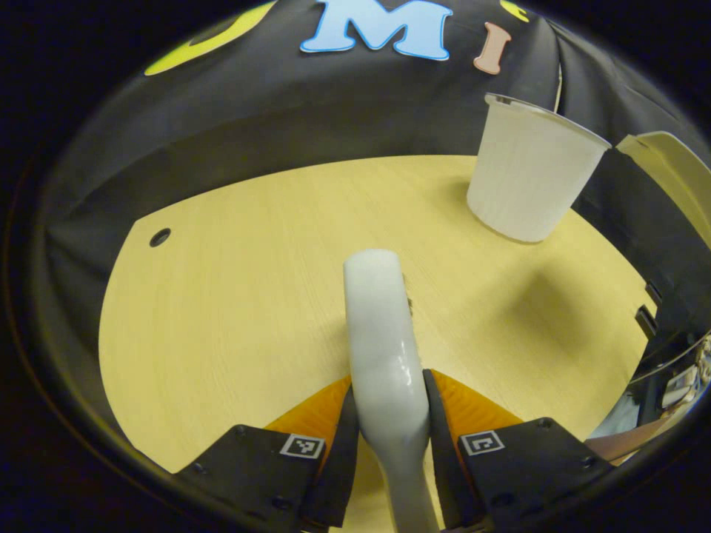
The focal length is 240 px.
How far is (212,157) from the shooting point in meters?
0.391

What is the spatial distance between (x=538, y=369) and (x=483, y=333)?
94mm

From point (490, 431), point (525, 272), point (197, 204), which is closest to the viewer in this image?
point (490, 431)

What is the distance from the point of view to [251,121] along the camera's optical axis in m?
0.363

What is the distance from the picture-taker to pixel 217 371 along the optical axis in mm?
206

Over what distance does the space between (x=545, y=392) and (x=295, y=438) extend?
0.916ft

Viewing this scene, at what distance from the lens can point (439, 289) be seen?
28.1 cm

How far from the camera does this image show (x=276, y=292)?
0.279 m

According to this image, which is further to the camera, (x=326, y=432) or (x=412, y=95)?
(x=412, y=95)

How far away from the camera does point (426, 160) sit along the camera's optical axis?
56.0 centimetres

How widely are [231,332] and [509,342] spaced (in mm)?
328

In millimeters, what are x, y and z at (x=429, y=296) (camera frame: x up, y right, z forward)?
(-41, 89, 273)

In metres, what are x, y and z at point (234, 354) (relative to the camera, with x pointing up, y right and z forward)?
(-0.108, -0.138, 0.223)

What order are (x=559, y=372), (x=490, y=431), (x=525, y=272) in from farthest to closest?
1. (x=525, y=272)
2. (x=559, y=372)
3. (x=490, y=431)

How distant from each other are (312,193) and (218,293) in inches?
10.48

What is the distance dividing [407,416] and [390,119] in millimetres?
604

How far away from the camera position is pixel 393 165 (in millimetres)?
523

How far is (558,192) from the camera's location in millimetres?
240

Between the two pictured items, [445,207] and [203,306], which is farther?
[445,207]

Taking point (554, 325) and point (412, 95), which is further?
point (412, 95)

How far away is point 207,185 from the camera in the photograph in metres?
0.444

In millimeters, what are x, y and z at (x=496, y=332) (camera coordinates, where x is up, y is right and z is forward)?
(-90, 165, 234)

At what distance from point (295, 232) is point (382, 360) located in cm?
28.5
